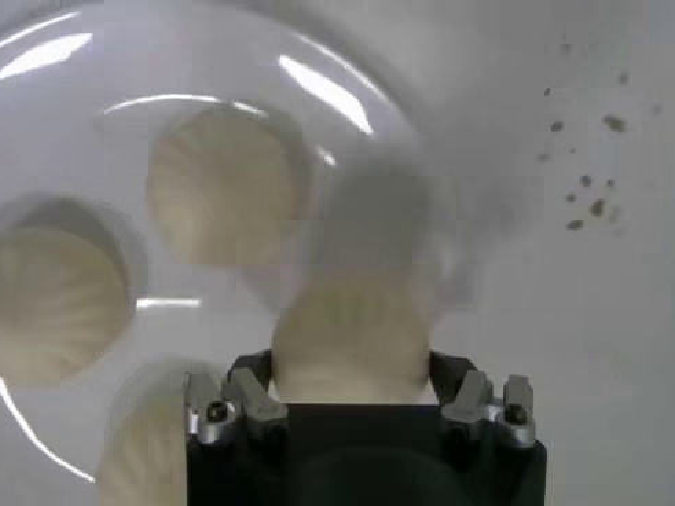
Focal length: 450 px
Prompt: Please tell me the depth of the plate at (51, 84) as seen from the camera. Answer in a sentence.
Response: Its depth is about 0.227 m.

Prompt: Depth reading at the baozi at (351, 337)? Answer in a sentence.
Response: I'd say 0.223 m.

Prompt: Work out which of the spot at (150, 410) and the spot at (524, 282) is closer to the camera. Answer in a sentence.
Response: The spot at (150, 410) is in front.

